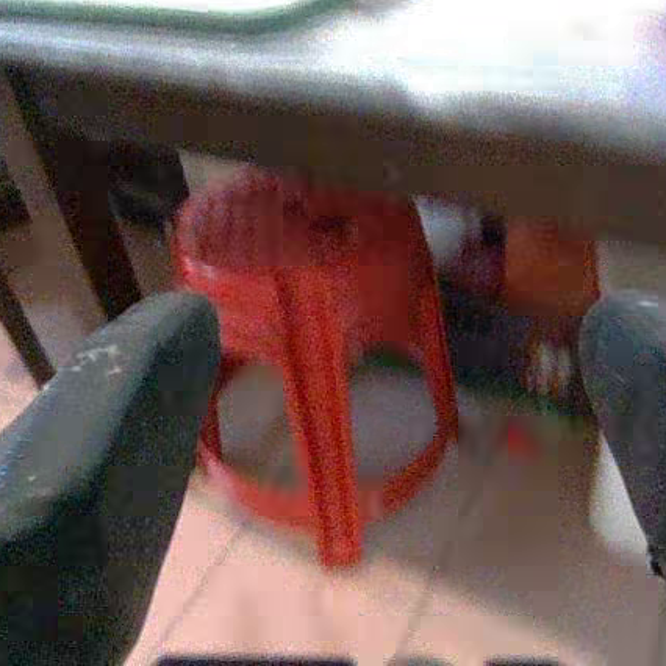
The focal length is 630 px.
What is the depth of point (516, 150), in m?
0.36
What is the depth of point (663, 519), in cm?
7.7
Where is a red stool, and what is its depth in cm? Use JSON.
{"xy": [315, 275], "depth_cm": 62.7}
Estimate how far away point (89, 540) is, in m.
0.06
